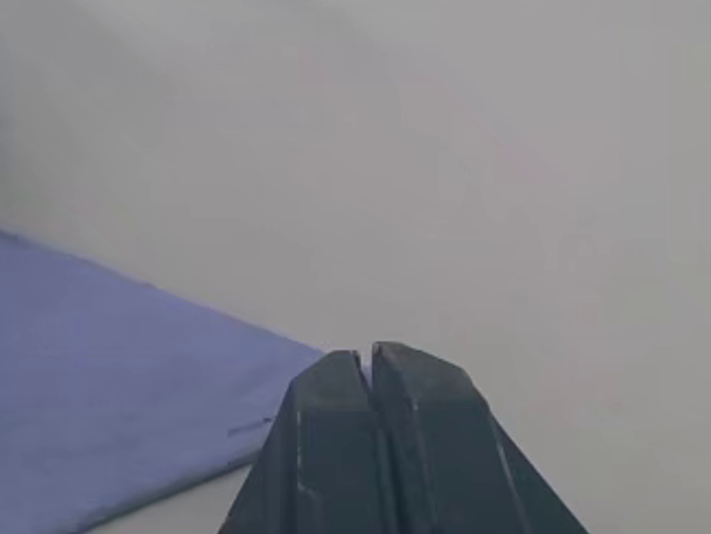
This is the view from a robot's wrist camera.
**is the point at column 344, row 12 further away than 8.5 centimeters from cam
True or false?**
True

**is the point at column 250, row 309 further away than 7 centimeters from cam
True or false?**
True

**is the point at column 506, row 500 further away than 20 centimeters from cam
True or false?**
False

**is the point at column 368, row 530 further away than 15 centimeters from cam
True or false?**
False

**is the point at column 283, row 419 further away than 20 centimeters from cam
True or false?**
False

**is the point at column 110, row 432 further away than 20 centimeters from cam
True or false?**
False

